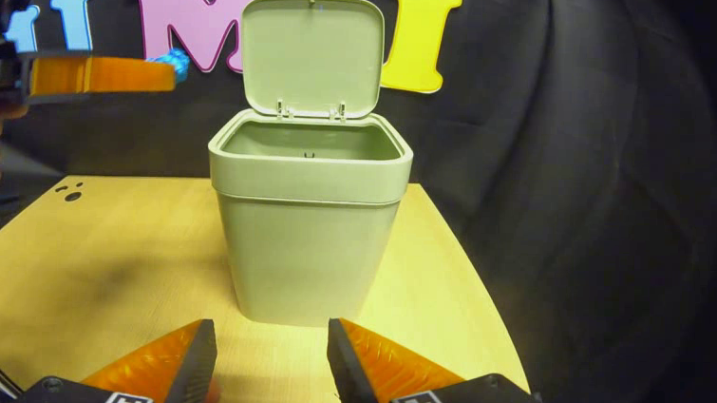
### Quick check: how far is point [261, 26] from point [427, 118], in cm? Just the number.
44.6

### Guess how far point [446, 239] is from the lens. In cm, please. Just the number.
61.0

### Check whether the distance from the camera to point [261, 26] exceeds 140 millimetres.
Yes

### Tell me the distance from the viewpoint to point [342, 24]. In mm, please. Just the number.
343

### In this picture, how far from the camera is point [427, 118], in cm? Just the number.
67.2

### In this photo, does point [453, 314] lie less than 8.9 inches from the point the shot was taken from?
No

